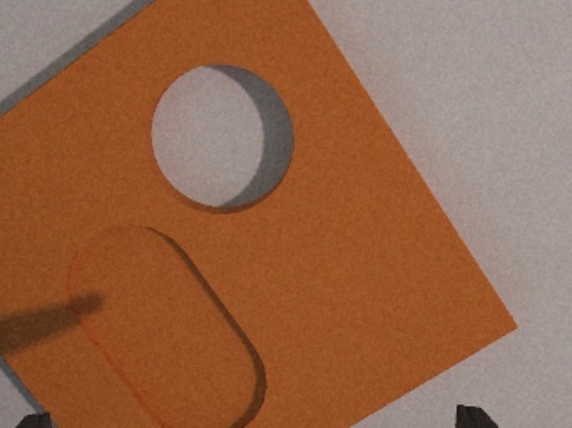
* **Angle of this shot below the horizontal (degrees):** 78 deg
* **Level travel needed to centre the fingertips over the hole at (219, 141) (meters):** 0.036 meters
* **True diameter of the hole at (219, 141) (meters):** 0.038 meters
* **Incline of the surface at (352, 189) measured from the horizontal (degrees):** 0 deg
